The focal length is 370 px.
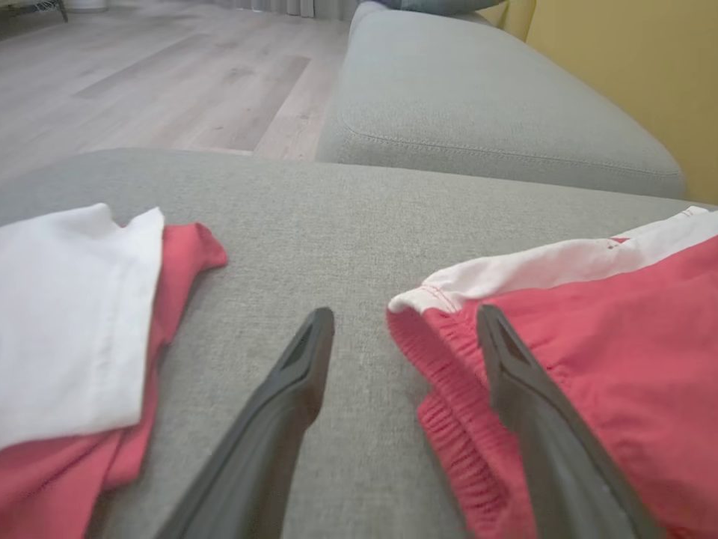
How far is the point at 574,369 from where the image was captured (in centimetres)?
11.1

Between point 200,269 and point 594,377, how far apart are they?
0.599ft

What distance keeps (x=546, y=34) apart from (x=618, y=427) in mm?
1387

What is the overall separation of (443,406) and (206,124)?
139.4 cm

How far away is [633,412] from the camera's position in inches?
3.67

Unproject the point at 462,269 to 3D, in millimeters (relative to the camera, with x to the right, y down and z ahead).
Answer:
(43, 0, 148)

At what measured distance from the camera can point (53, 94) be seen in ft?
4.632

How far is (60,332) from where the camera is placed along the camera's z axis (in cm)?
14.4

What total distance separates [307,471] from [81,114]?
1.578 metres

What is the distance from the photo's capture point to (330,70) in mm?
1944

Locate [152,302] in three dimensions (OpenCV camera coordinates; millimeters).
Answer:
(-85, 14, 161)

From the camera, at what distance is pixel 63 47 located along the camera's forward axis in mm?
1881

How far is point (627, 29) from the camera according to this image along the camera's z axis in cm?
72.2

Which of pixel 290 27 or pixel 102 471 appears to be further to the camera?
pixel 290 27

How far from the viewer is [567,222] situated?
0.858ft

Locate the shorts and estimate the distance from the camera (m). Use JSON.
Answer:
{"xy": [672, 389], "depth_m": 0.100}

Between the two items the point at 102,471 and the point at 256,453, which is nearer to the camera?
the point at 256,453

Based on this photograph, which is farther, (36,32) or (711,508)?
(36,32)
